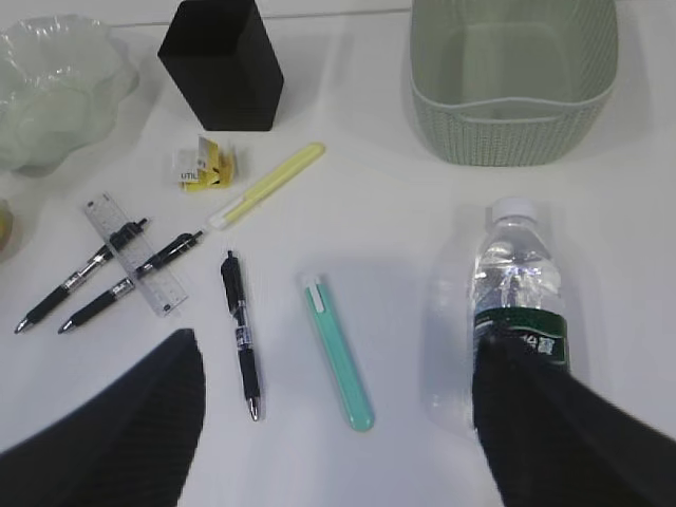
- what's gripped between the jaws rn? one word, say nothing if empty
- Nothing
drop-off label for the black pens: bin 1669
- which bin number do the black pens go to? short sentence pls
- The black pens go to bin 1669.
- Quick one: depth of the surface at [430, 193], in inches?
- 17.8 inches
- How far away does the surface at [200, 228] sit from the point where this was shot, in inches?
- 18.9 inches
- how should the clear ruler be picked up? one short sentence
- Move the pens lying across it first, then grip it lightly by its edges so it doesn't bend.
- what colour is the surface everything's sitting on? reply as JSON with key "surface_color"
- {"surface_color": "white"}
- Looking at this photo, what's the depth of the green knife at [338, 349], in inches?
- 15.5 inches
